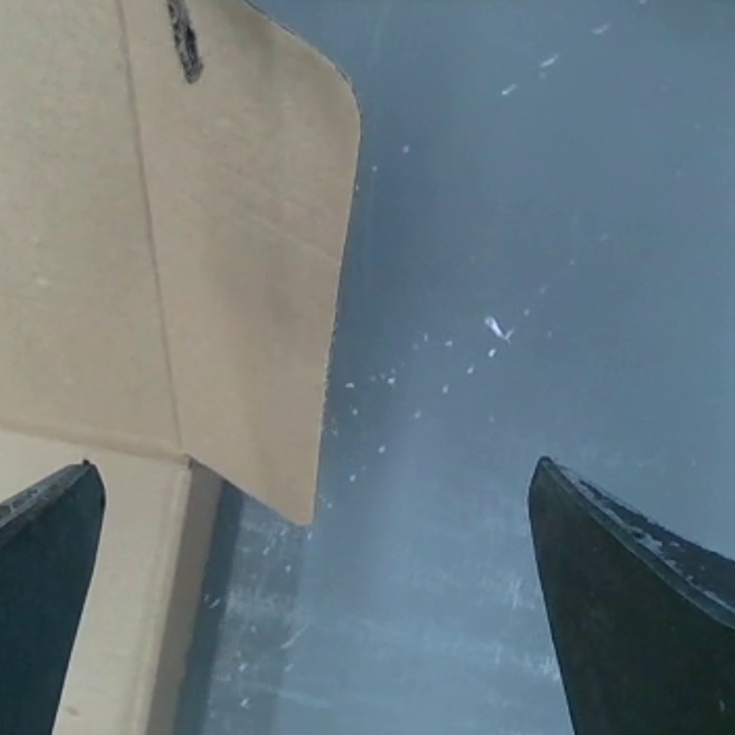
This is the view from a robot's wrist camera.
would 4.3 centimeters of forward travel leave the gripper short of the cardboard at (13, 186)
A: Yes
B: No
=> A
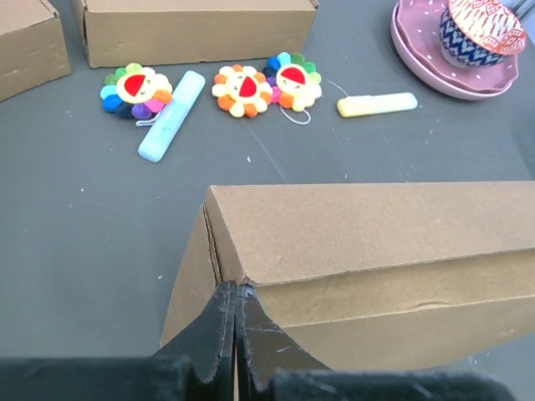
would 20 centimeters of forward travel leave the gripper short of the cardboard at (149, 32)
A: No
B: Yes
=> B
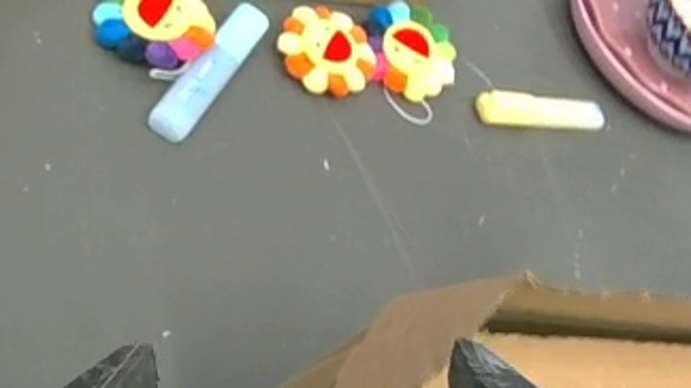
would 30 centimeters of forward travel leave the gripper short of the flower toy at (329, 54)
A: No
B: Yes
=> B
